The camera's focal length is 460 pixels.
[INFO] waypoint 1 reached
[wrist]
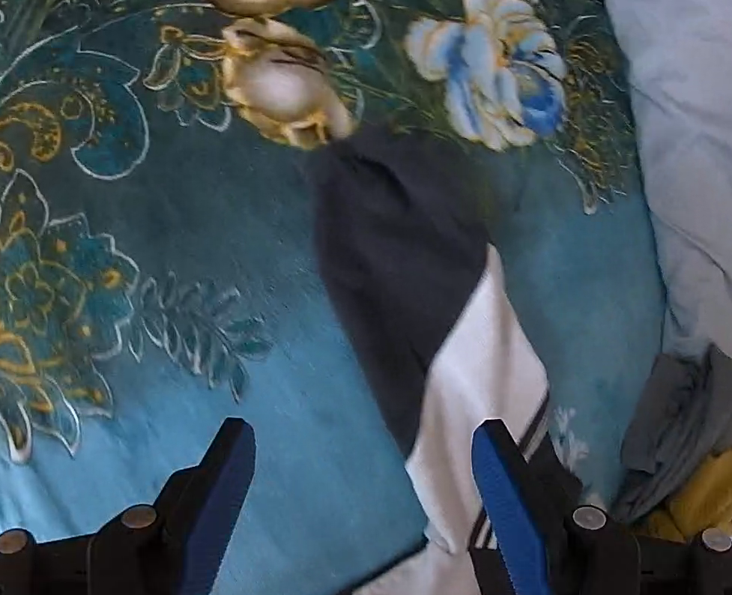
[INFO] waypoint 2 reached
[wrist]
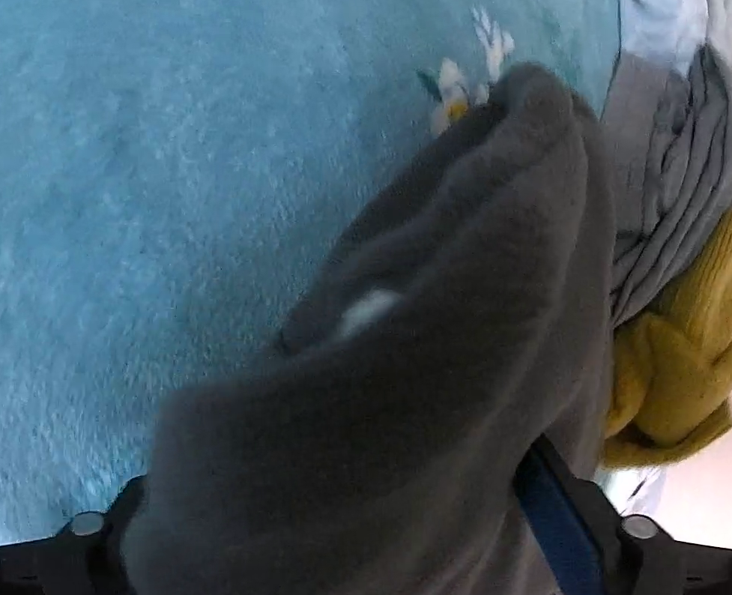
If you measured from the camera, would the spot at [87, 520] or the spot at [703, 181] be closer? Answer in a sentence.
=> From the camera's viewpoint, the closer of the spot at [87, 520] and the spot at [703, 181] is the spot at [87, 520].
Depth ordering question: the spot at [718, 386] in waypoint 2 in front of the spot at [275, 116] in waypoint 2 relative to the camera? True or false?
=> false
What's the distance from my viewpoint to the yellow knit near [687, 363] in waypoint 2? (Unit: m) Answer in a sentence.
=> The image puts the yellow knit near [687, 363] in waypoint 2 at a depth of 0.253 meters.
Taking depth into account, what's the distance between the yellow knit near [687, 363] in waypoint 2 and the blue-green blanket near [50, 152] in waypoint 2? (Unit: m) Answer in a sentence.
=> The actual distance between the yellow knit near [687, 363] in waypoint 2 and the blue-green blanket near [50, 152] in waypoint 2 is close to 0.339 meters.
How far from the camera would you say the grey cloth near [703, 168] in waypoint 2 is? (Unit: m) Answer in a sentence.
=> Along the camera's viewing axis, the grey cloth near [703, 168] in waypoint 2 is 0.223 meters out.
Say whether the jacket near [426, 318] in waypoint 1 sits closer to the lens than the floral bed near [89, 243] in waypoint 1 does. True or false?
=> false
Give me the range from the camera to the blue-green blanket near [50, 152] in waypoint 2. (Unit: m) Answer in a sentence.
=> Looking through the camera, the blue-green blanket near [50, 152] in waypoint 2 is about 0.072 meters away.
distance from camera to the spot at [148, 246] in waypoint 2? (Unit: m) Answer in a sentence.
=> The spot at [148, 246] in waypoint 2 sits 0.091 meters from the camera.
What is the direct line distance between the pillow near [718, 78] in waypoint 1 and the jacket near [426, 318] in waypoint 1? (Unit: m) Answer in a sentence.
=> The real-world distance between the pillow near [718, 78] in waypoint 1 and the jacket near [426, 318] in waypoint 1 is approximately 0.456 meters.
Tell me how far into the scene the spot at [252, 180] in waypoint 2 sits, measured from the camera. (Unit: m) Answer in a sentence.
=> The distance from the camera to the spot at [252, 180] in waypoint 2 is 0.105 meters.
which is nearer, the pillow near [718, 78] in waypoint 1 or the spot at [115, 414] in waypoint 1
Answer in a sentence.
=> Of the pillow near [718, 78] in waypoint 1 and the spot at [115, 414] in waypoint 1, the lower depth value goes to the spot at [115, 414] in waypoint 1.
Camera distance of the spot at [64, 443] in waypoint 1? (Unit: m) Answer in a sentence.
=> From where the picture was taken, the spot at [64, 443] in waypoint 1 is about 0.249 meters away.
